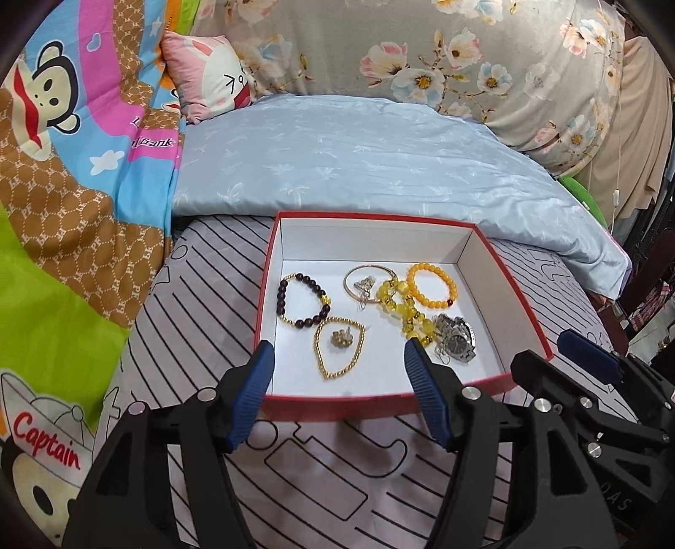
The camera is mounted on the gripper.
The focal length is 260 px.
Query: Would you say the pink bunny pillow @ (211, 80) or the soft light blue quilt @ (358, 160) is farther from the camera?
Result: Of the pair the pink bunny pillow @ (211, 80) and the soft light blue quilt @ (358, 160), the one farther out is the pink bunny pillow.
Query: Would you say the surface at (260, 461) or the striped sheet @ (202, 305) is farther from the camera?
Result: Of the pair the surface at (260, 461) and the striped sheet @ (202, 305), the one farther out is the striped sheet @ (202, 305).
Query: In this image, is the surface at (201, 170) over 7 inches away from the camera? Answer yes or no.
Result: Yes.
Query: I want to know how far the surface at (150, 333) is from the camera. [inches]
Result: From the viewpoint of this photo, the surface at (150, 333) is 7.9 inches away.
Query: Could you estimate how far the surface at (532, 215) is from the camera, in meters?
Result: Along the camera's viewing axis, the surface at (532, 215) is 0.408 meters out.
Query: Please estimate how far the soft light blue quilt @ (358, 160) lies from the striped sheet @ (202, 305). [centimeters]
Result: The vector from the soft light blue quilt @ (358, 160) to the striped sheet @ (202, 305) has a length of 35.7 centimeters.
